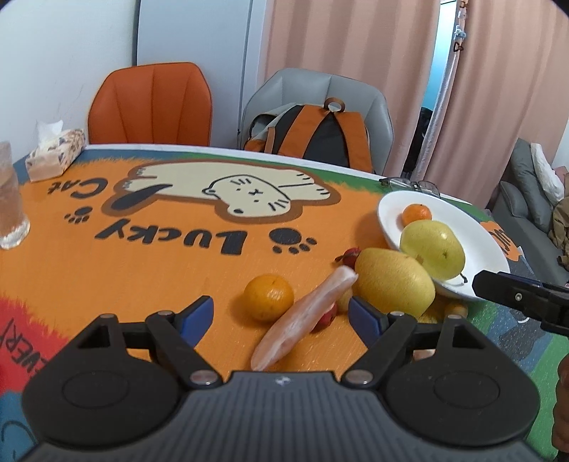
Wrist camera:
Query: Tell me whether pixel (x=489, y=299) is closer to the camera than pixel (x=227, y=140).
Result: Yep
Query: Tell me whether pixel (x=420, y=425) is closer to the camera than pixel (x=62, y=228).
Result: Yep
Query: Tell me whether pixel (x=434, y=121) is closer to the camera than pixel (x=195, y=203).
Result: Nope
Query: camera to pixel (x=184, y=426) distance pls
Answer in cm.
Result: Around 4 centimeters
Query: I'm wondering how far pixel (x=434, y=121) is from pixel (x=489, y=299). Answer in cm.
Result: Around 159 centimeters
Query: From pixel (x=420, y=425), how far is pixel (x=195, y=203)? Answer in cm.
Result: Around 33 centimeters
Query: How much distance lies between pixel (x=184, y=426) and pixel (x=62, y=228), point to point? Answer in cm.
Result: Around 34 centimeters
